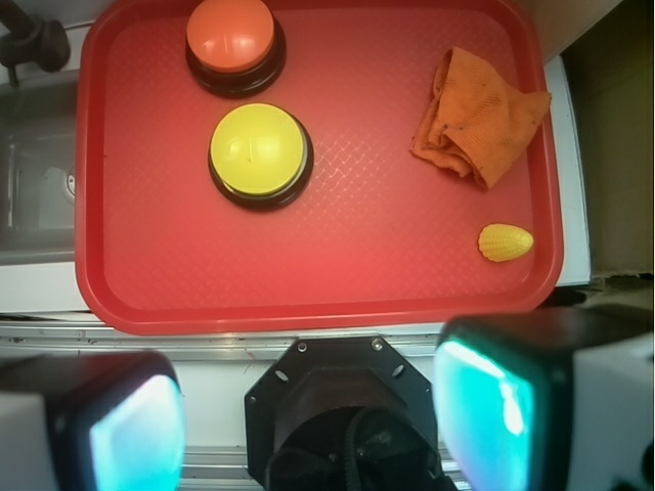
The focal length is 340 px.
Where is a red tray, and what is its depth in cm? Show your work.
Pixel: (338, 297)
Edge pixels: (77, 167), (555, 167)
Size in the image = 555 - 77 = 478 px
Real size ~ 40.8 cm
Distance from the camera = focal length * real size / size in the image = 340 * 40.8 / 478 = 29.0 cm
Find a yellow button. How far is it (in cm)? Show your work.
Pixel: (257, 150)
Edge pixels: (260, 103), (260, 207)
Size in the image = 207 - 103 = 104 px
Real size ~ 7.9 cm
Distance from the camera = focal length * real size / size in the image = 340 * 7.9 / 104 = 25.8 cm
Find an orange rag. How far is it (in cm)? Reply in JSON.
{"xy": [477, 120], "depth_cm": 26.2}
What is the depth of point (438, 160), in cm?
28.3
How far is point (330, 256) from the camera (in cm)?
28.8
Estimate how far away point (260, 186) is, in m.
0.257
